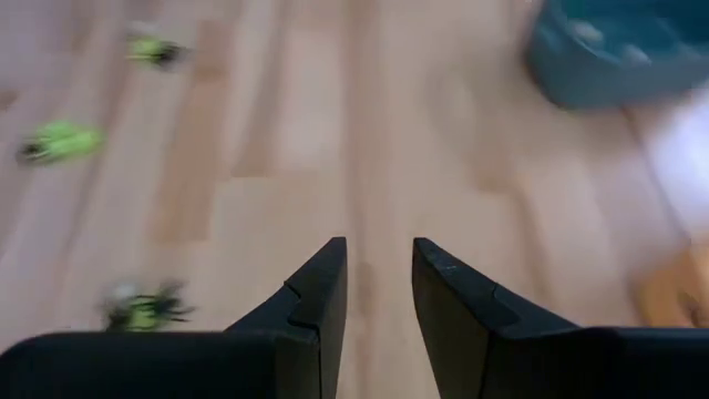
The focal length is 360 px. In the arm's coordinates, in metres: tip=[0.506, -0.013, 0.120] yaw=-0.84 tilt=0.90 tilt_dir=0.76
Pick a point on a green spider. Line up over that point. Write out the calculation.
Green spider: pixel (62, 142)
Going straight down, the gripper lands at: (377, 330)
Error right in the image ≈ -0.231 m
Error up in the image ≈ 0.130 m
Image right, in the arm's axes = (cos(yaw), sin(yaw)) = (cos(-0.84), sin(-0.84)) = (0.667, -0.745)
Image up, in the arm's axes = (-sin(yaw), cos(yaw)) = (0.745, 0.667)
Move = error right * image right + error up * image up = -0.231 * (0.667, -0.745) + 0.130 * (0.745, 0.667) = (-0.057, 0.259) m
New position = tip + move = (0.506, -0.013) + (-0.057, 0.259) = (0.449, 0.246) m
Distance to move = sqrt((-0.057)^2 + 0.259^2) = 0.265 m
Lined up already (within 0.02 m)? 0.265 >= 0.02, so no
